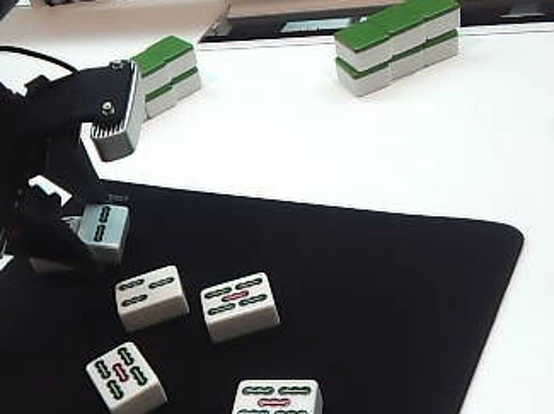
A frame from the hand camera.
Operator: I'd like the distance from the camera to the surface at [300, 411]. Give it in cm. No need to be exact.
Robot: Somewhere near 39 centimeters.
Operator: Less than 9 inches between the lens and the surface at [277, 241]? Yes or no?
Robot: no
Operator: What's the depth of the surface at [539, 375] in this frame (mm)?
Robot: It's roughly 411 millimeters from the lens.
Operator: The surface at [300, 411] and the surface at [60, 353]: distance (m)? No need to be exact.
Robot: Estimated: 0.19 meters.
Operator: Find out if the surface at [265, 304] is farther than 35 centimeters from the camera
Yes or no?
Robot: yes
